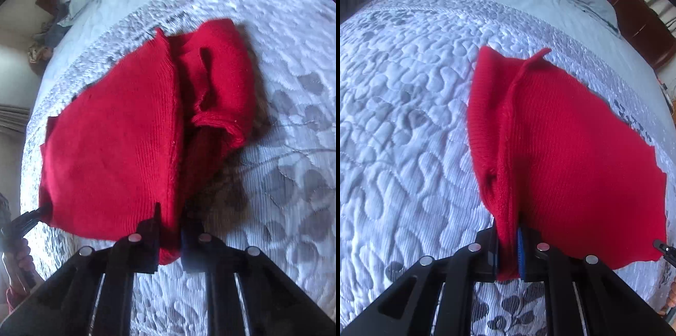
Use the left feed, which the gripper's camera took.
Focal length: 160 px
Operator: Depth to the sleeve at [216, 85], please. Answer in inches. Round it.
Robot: 4 inches
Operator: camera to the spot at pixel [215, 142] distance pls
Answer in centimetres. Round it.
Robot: 11 centimetres
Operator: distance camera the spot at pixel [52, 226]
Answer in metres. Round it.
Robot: 0.27 metres
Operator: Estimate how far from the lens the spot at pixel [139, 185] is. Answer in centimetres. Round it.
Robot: 15 centimetres
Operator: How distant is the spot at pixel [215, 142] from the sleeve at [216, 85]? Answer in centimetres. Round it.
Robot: 5 centimetres
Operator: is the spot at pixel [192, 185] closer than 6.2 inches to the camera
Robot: Yes
